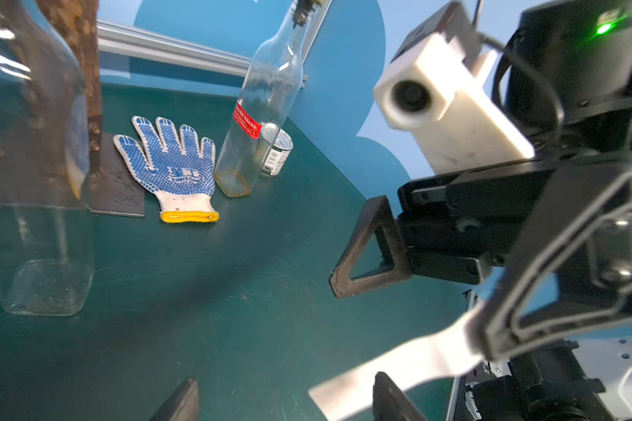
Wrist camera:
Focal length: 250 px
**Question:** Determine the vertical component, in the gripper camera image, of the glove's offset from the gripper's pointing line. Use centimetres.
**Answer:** 0.3 centimetres up

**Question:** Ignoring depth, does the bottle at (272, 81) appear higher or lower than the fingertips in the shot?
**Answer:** higher

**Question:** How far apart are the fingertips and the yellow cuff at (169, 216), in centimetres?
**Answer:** 26.7 centimetres

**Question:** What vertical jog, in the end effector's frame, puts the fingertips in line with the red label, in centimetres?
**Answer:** 5.8 centimetres up

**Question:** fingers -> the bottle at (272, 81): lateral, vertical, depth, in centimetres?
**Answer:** 1.6 centimetres left, 10.3 centimetres up, 27.4 centimetres forward

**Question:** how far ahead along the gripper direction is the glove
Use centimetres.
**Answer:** 30.1 centimetres

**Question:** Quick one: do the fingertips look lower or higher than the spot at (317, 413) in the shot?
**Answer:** higher

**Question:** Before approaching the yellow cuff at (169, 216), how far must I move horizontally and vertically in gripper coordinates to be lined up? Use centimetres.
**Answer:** 14.3 centimetres left, 3.4 centimetres down

